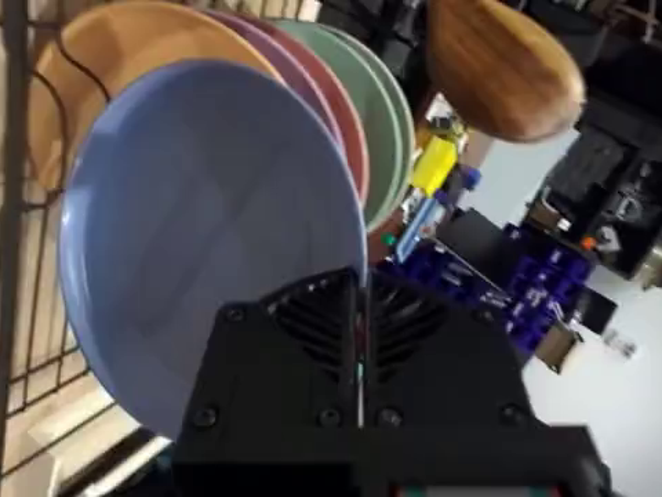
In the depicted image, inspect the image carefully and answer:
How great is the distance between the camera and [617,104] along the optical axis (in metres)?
3.05

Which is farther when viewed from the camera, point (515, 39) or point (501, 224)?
point (501, 224)

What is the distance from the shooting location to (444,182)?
239.4cm

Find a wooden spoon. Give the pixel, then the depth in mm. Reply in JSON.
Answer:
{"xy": [499, 69], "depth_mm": 219}

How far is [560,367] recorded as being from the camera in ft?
13.98

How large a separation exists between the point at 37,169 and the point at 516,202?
4297 mm

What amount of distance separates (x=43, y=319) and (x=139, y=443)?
0.561 ft

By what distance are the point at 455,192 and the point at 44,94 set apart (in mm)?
2634

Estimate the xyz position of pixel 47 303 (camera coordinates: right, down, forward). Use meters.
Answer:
(-0.214, 0.041, 0.392)

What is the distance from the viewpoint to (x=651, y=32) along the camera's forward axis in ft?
9.27

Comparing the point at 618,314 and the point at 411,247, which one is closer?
the point at 411,247

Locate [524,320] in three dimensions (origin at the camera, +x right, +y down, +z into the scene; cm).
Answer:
(165.8, 62.0, 425.6)

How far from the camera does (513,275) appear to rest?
403.8cm

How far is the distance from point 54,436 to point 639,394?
4784 mm

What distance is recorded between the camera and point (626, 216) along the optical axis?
13.021 ft

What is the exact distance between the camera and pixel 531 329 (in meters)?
4.24

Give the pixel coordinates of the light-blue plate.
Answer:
(203, 228)

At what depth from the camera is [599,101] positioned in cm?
313.4

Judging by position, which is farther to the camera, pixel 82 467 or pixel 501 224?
pixel 501 224

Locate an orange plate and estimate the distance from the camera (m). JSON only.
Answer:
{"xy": [128, 43], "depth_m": 0.264}
